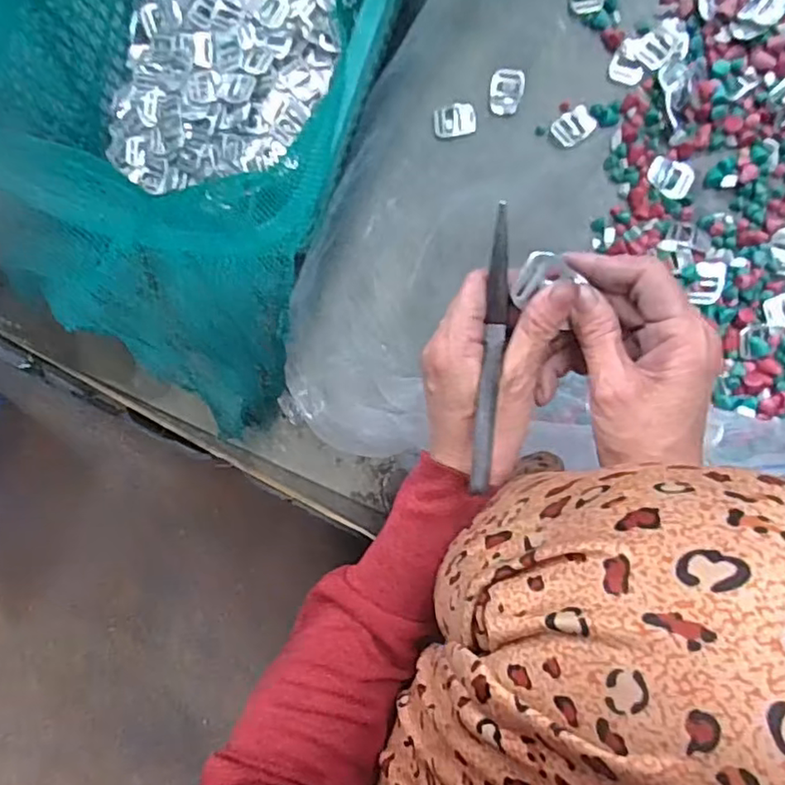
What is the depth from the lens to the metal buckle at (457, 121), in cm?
58.8
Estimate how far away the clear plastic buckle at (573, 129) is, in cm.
57.1
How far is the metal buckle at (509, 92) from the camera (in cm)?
59.1
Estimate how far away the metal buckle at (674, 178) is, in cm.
56.0
